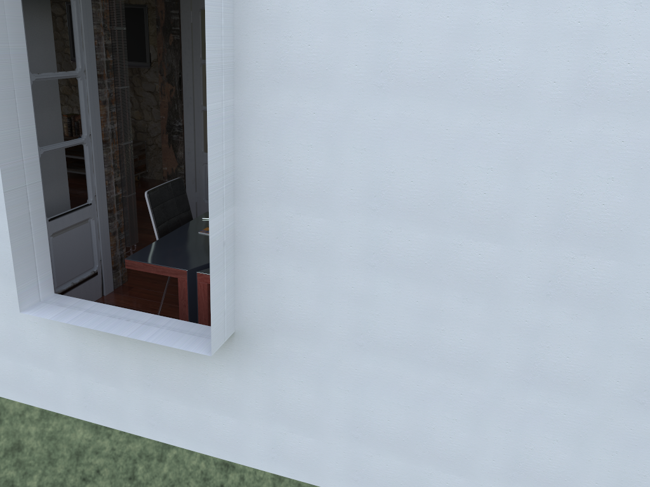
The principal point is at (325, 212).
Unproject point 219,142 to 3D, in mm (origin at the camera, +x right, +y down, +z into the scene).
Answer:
(-384, -253, 2056)

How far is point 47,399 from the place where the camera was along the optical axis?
2.91 metres

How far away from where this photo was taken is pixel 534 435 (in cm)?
214

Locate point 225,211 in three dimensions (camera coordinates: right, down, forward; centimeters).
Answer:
(-39, 0, 217)

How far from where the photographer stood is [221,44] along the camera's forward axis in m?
1.97

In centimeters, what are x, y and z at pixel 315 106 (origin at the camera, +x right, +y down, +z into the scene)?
(-4, -38, 203)

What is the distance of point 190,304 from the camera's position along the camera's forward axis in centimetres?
313

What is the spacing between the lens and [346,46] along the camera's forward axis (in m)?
1.93

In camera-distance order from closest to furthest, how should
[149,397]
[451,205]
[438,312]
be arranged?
1. [451,205]
2. [438,312]
3. [149,397]

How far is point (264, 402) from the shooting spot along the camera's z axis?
249 centimetres

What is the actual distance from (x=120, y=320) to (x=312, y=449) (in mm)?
1019

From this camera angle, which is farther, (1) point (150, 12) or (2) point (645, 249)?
(1) point (150, 12)

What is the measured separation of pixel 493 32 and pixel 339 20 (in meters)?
0.51

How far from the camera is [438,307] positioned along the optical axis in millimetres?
2108

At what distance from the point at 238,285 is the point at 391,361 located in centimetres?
70

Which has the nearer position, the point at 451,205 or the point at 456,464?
the point at 451,205

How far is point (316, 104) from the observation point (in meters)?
2.03

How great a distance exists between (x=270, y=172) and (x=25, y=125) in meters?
1.10

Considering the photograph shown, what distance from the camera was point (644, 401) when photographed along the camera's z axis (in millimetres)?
1973

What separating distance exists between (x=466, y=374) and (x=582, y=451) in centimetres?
50

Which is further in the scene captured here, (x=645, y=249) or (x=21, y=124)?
(x=21, y=124)

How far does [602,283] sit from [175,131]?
449 cm

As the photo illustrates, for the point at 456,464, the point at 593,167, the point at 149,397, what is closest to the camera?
the point at 593,167
